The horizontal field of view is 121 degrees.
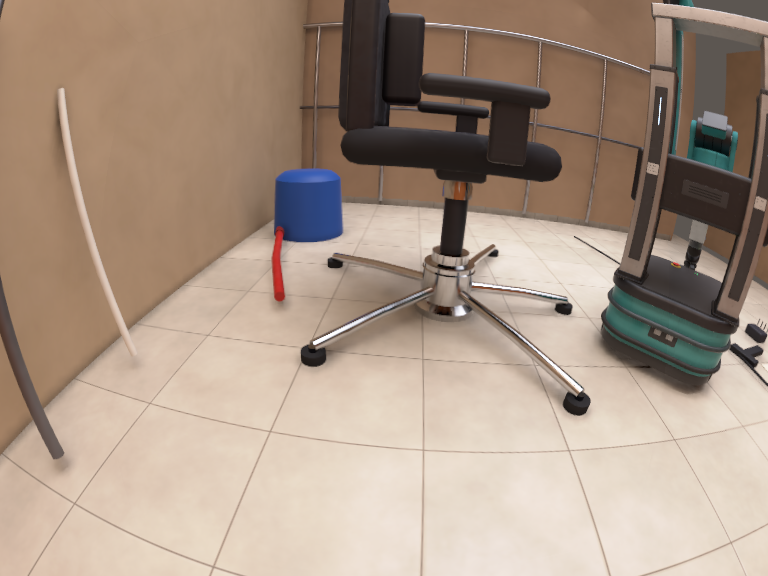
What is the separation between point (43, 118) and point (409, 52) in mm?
1042

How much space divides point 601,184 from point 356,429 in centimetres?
300.9

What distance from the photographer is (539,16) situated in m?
2.171

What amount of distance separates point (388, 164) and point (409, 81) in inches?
12.85

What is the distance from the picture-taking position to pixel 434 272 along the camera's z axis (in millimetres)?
1200

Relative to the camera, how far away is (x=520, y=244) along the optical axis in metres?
2.154

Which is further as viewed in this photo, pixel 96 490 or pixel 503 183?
pixel 503 183

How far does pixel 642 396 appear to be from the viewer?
0.851m

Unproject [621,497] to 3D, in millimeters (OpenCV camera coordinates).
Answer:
(499, 440, 560)

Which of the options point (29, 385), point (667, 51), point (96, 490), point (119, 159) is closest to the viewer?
point (29, 385)

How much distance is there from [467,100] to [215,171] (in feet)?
6.554

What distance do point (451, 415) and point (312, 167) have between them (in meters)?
2.484

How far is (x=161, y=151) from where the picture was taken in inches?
43.88

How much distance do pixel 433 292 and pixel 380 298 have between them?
0.770 ft

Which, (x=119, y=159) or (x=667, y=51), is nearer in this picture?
(x=667, y=51)

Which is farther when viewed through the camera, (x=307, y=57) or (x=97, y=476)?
(x=307, y=57)

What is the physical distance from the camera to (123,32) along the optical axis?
0.738 metres

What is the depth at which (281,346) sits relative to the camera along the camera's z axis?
1.045 meters

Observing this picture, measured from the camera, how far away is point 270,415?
783 mm

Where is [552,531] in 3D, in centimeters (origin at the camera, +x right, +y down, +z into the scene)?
(31.1, 45.0, 51.6)

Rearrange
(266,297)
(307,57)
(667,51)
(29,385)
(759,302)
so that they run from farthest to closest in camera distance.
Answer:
1. (307,57)
2. (759,302)
3. (266,297)
4. (667,51)
5. (29,385)

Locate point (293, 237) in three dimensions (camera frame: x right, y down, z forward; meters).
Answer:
(-0.498, -0.278, 1.947)

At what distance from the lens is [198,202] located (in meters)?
1.438
